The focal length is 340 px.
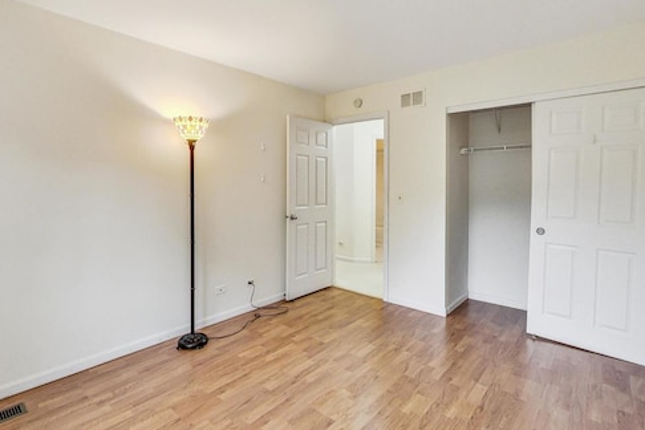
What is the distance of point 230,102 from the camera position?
3.39 metres

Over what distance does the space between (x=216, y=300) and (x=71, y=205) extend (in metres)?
1.55

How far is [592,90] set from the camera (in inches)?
110

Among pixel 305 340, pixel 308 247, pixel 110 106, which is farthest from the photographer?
pixel 308 247

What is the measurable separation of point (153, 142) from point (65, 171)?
69 cm

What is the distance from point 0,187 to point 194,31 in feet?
5.58

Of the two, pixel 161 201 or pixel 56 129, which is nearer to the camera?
pixel 56 129

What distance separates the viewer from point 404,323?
11.5 feet

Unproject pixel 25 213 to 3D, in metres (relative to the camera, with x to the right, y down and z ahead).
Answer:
(-1.98, -0.01, 2.19)

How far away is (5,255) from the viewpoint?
2.12 meters

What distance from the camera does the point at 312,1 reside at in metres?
2.21

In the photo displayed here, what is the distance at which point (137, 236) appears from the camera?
2.76m

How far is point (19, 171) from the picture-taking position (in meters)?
2.15

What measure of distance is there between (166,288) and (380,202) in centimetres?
563

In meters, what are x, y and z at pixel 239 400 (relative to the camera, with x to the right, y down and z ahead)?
(-0.54, 1.19, 2.21)

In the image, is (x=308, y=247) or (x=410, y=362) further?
(x=308, y=247)

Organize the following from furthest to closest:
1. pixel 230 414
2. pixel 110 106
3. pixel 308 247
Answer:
pixel 308 247, pixel 110 106, pixel 230 414

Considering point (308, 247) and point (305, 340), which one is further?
point (308, 247)

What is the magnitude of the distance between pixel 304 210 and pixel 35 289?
2636 mm

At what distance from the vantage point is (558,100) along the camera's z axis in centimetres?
295

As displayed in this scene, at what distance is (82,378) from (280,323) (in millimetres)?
1653

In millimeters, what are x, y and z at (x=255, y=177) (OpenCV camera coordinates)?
(-735, -411, 3674)

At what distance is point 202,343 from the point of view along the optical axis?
115 inches
